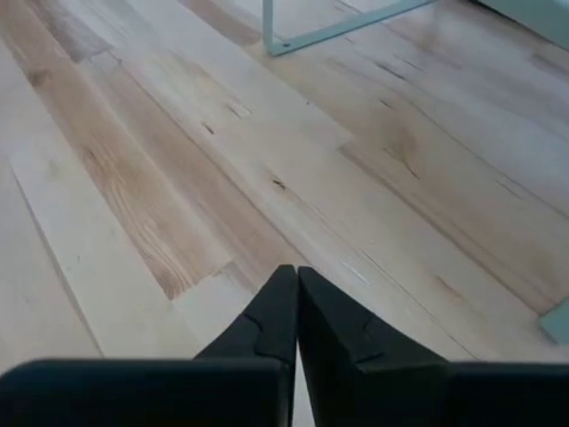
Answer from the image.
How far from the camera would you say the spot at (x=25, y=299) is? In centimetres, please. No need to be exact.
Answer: About 22 centimeters.
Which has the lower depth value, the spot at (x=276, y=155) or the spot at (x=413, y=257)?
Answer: The spot at (x=413, y=257).
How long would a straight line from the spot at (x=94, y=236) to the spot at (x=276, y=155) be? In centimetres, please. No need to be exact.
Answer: About 14 centimeters.
